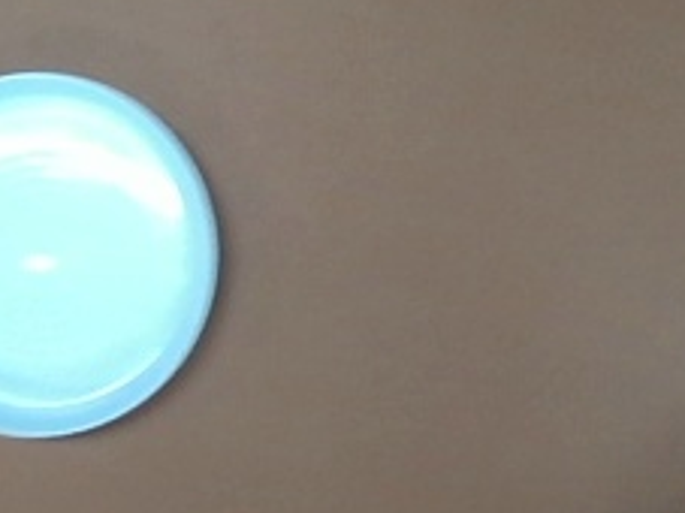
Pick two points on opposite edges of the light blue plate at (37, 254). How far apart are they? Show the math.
Physical size ~ 18.5 cm
Opposite edges: (36, 73), (36, 436)
Size in the image = 436 - 73 = 363 px
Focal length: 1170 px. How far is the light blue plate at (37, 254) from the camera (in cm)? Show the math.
Distance from the camera = focal length * physical size / size in the image = 1170 * 18.5 / 363 = 59.6 cm
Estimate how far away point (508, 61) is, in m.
0.588
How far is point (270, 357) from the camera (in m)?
0.606
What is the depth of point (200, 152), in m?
0.603
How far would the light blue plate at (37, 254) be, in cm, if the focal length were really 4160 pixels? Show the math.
Distance from the camera = focal length * physical size / size in the image = 4160 * 18.5 / 363 = 212.0 cm
